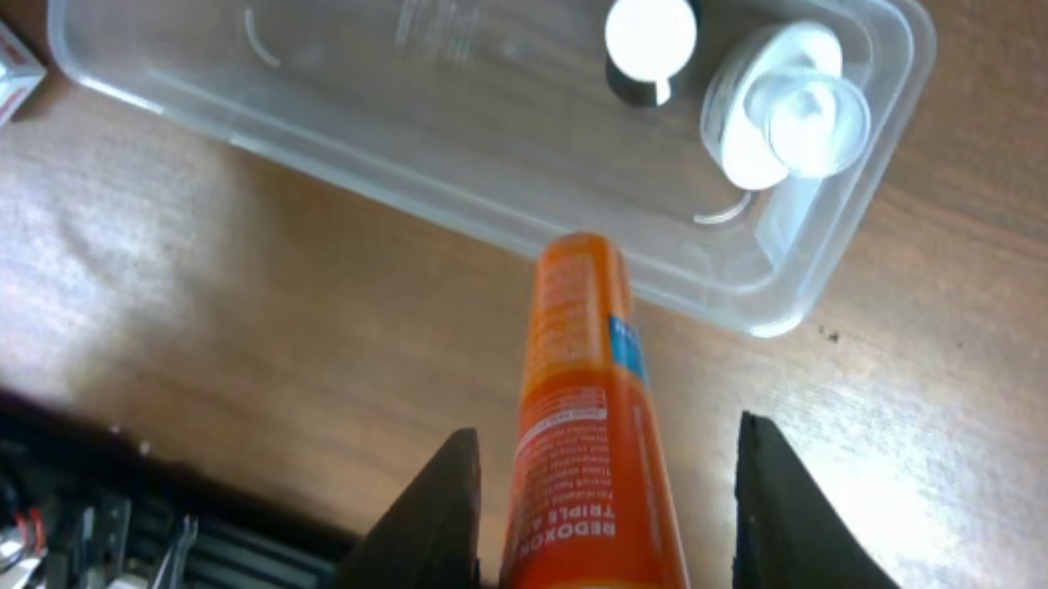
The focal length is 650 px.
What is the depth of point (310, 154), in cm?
26.4
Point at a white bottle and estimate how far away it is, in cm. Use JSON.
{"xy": [785, 126], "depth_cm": 18.7}
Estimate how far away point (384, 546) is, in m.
0.065
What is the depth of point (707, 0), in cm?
31.6
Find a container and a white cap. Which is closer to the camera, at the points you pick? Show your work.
Container: pixel (346, 16), depth ≈ 33.9 cm
White cap: pixel (651, 22), depth ≈ 21.3 cm
Compare the depths: 21.3 < 33.9
Closer to the camera: white cap
